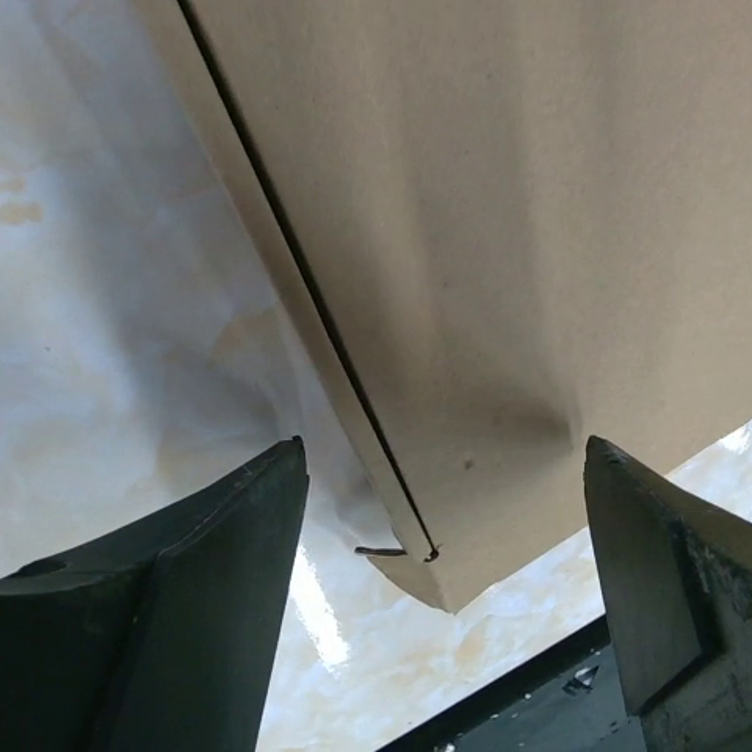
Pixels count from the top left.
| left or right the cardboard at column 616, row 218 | right |
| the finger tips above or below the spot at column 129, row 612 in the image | above |
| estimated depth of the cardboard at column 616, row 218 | 12.9 cm |
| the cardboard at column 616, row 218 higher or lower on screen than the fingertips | higher |
